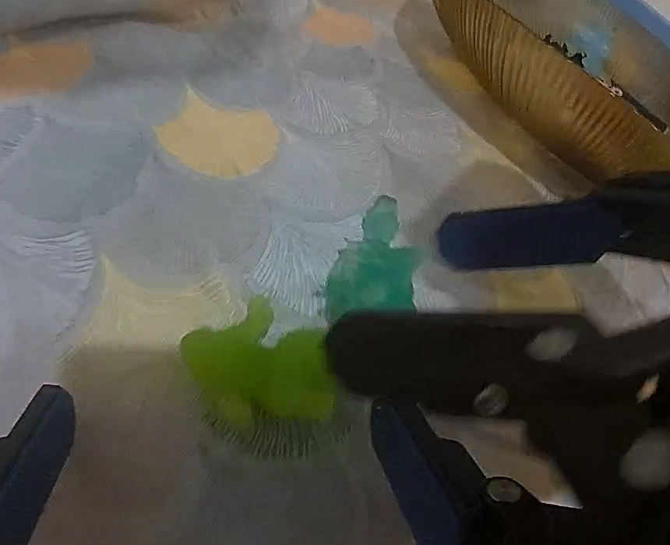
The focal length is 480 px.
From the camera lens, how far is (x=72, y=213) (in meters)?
0.136

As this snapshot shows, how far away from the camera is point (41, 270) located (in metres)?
0.125

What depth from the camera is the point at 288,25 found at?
25.6cm

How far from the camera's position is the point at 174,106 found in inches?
7.07

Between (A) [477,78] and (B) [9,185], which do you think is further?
(A) [477,78]

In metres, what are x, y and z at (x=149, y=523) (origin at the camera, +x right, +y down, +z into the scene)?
(-0.044, 0.065, 0.103)

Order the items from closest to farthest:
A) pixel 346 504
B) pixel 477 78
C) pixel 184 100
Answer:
pixel 346 504, pixel 184 100, pixel 477 78

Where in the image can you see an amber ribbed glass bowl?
(535, 96)

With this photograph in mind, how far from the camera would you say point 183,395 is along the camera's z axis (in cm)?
12.5

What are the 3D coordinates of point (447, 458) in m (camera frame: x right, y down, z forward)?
(0.023, 0.035, 0.086)

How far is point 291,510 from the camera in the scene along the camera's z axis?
11.7cm

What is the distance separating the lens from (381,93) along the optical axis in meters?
0.237

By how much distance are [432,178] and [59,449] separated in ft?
0.583

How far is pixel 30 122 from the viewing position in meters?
0.146

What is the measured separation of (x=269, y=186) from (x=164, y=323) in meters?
0.070

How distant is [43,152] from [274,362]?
109 millimetres

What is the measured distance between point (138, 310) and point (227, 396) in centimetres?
4.0

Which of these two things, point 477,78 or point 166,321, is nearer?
point 166,321
